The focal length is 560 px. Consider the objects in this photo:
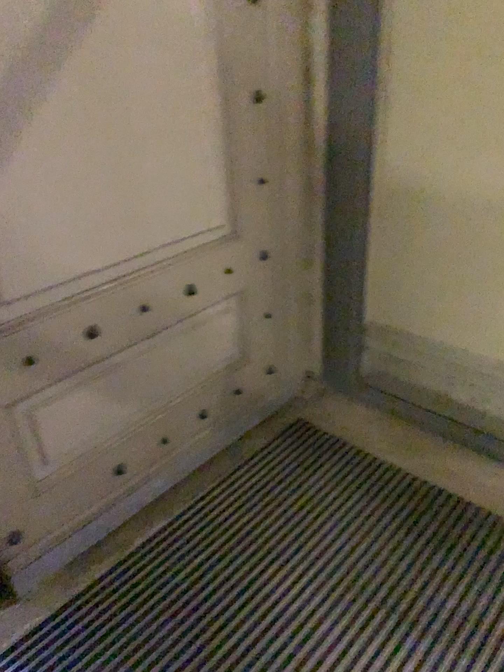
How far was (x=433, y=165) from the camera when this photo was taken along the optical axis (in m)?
2.05

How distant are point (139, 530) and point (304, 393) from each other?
3.01 ft

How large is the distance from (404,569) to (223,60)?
159 centimetres

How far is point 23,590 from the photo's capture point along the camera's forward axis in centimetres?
161

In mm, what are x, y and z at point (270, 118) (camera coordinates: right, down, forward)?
(63, -685, 1810)

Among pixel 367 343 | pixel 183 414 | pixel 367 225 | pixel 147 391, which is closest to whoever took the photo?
pixel 147 391

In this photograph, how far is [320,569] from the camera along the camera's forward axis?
166 centimetres

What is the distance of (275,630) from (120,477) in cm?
67

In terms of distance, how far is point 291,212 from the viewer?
2.01 metres

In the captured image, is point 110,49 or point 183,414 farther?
point 183,414

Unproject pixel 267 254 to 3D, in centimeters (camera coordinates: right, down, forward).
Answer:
(6, -27, 201)

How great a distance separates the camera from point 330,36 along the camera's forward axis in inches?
70.8

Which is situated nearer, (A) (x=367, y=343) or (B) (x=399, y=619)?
(B) (x=399, y=619)

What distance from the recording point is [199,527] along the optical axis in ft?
5.99

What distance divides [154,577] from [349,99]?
1.69m

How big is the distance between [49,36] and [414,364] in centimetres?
182

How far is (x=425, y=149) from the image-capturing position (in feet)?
6.70

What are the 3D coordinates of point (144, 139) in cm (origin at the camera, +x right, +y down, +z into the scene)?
(-29, -52, 152)

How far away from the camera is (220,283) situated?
6.26 feet

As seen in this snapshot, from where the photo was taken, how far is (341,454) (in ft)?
6.88

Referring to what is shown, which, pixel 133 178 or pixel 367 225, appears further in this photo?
pixel 367 225

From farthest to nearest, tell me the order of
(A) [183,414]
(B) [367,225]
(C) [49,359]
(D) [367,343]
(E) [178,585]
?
(D) [367,343], (B) [367,225], (A) [183,414], (E) [178,585], (C) [49,359]

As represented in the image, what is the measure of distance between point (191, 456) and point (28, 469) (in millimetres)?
627
